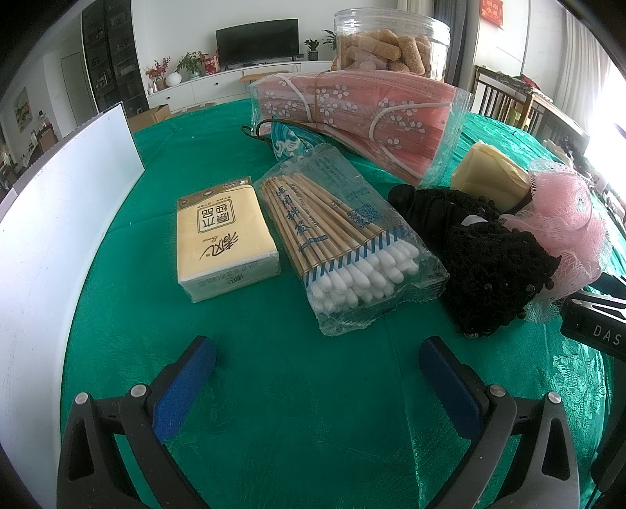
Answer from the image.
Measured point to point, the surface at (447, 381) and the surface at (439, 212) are 9.8 centimetres apart.
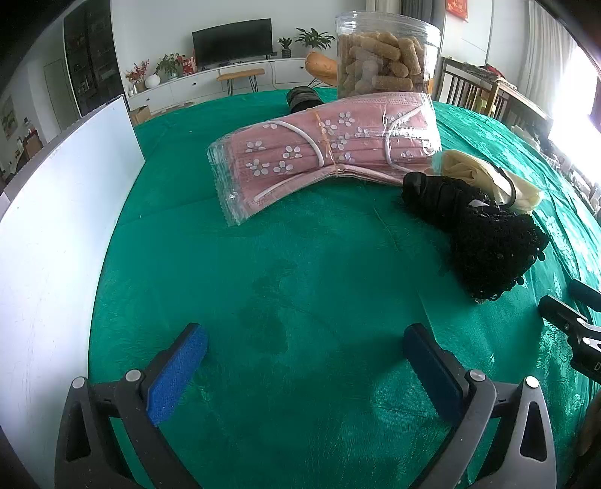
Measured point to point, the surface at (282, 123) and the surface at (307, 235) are 8.4 centimetres apart.
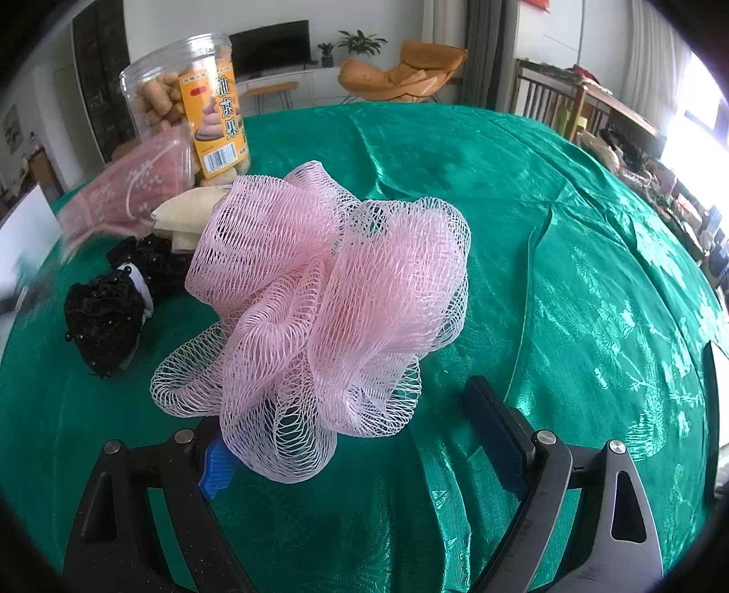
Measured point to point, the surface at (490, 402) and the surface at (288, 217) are 9.7 centimetres apart.
